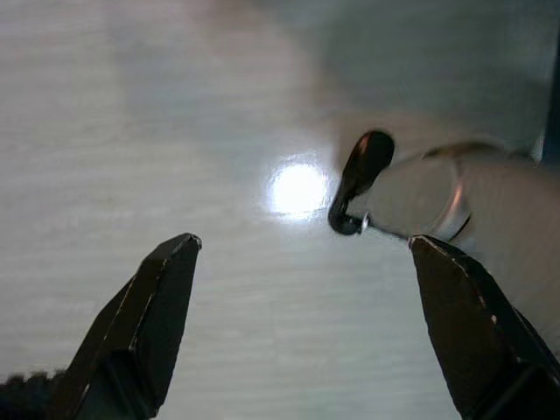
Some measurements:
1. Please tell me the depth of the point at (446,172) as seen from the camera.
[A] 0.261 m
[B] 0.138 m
A
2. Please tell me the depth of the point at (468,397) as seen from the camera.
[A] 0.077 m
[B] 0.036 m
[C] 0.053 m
A
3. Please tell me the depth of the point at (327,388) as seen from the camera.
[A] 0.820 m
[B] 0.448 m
A
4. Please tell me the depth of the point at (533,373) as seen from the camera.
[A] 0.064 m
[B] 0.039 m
A
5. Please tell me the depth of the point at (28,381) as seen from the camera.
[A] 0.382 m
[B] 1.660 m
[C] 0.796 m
C
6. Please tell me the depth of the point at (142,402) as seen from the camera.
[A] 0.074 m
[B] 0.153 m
A
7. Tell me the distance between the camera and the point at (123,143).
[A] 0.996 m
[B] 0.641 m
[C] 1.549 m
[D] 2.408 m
B
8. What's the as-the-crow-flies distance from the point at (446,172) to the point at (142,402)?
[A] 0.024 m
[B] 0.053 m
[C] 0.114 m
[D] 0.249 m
D
